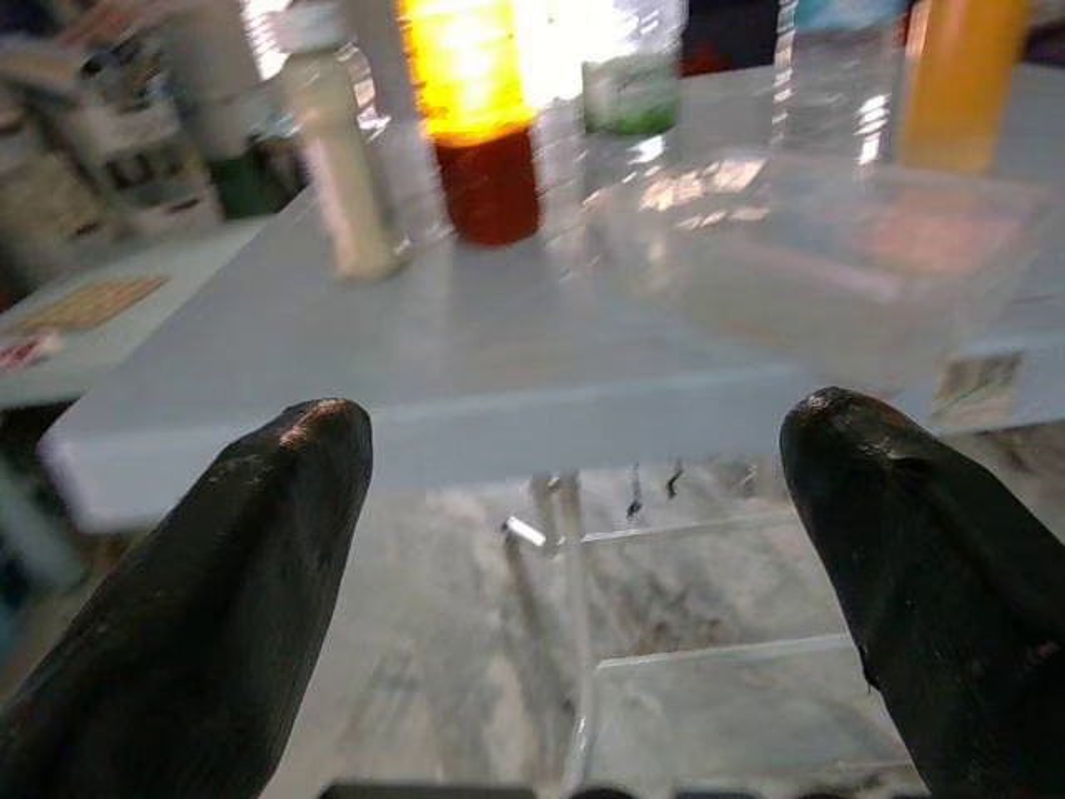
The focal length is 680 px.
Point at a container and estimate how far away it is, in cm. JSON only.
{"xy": [460, 40], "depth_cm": 36.9}
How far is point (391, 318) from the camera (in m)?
0.360
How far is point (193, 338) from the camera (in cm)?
37.4
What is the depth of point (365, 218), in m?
0.386
